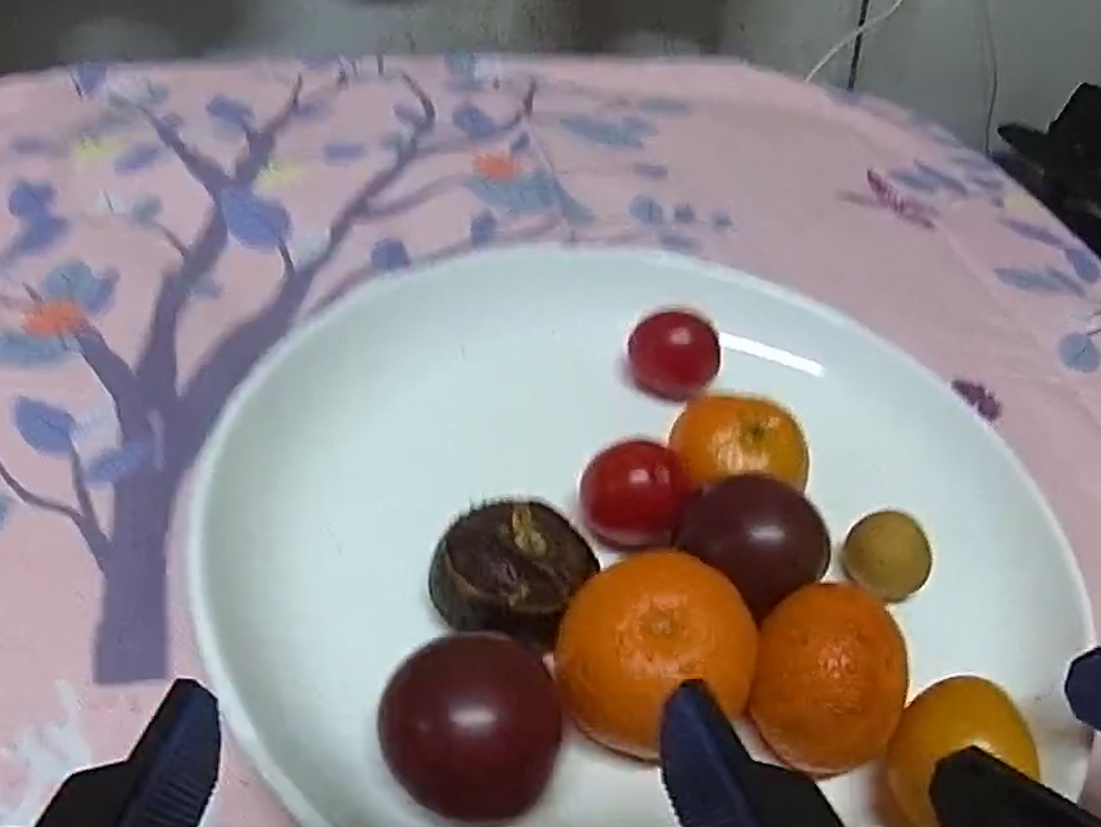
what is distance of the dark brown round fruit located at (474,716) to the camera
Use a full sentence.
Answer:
The distance from the camera to the dark brown round fruit located at (474,716) comes out to 0.149m.
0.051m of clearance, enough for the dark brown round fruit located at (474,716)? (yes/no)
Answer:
Yes.
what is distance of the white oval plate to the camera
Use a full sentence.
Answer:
Looking through the camera, the white oval plate is about 0.262m away.
